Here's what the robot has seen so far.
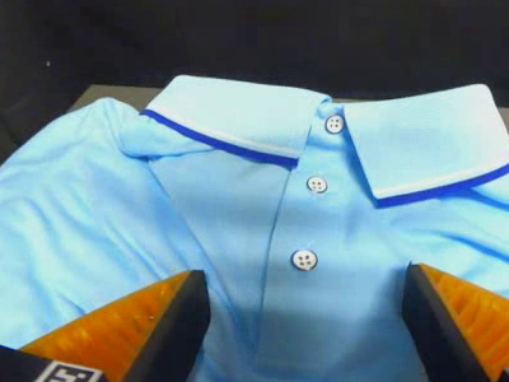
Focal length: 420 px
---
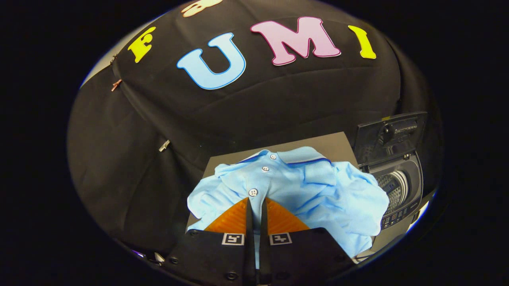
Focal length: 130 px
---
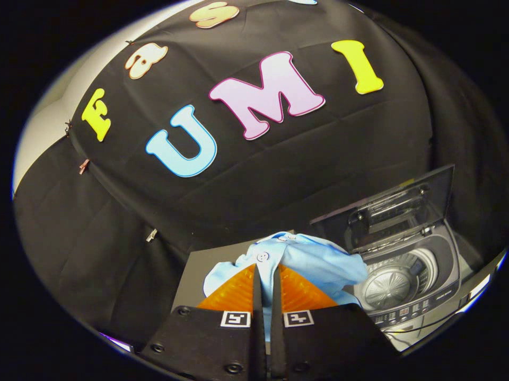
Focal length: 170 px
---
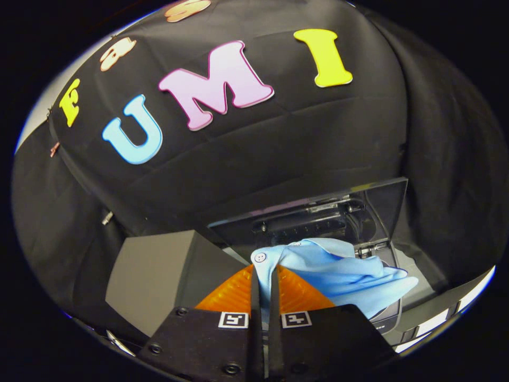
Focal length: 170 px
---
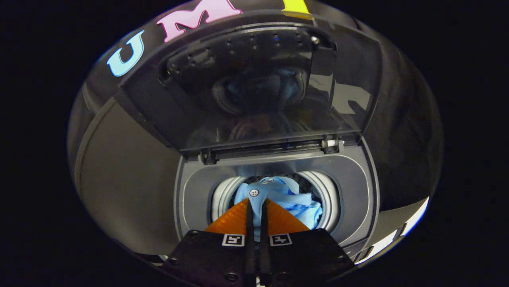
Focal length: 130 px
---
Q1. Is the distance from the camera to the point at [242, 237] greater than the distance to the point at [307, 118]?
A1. No

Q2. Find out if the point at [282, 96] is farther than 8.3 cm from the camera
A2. Yes

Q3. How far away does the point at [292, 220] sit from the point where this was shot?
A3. 8.8 cm

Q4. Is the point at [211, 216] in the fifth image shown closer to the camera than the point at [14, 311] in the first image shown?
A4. No

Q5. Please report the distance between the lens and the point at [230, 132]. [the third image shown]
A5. 66.5 cm

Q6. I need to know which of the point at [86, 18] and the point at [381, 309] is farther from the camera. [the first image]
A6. The point at [86, 18]

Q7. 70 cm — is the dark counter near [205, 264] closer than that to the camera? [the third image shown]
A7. Yes

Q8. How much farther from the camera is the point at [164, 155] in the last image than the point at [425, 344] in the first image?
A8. 12.8 cm

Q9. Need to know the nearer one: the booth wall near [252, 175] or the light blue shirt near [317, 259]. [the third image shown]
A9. The light blue shirt

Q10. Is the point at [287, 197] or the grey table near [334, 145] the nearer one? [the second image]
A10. The point at [287, 197]

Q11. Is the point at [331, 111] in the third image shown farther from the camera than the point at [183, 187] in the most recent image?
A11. Yes

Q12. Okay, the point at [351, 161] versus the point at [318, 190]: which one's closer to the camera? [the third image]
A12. The point at [351, 161]

